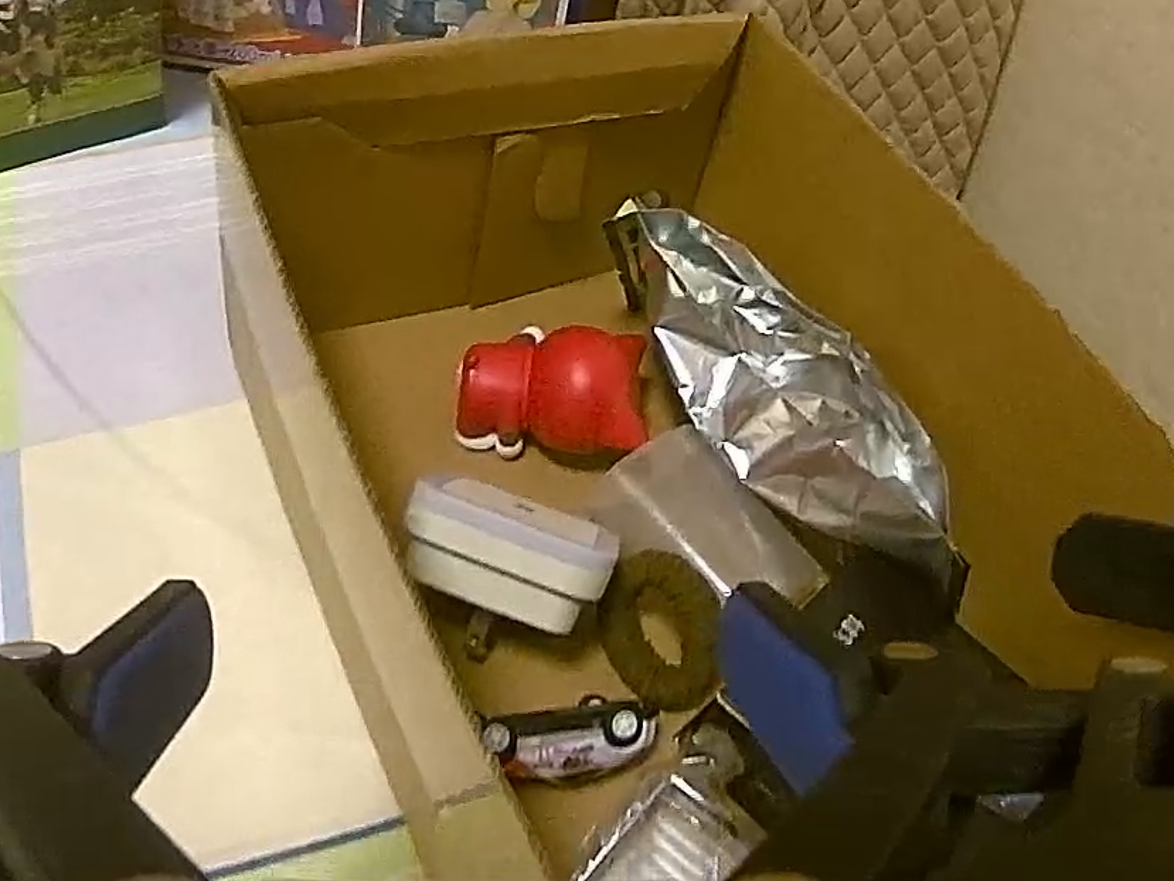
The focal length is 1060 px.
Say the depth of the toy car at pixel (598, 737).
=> 0.290 metres.
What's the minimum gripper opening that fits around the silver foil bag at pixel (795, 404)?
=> Around 0.061 metres, I'd say.
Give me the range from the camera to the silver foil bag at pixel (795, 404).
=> Approximately 0.347 metres.
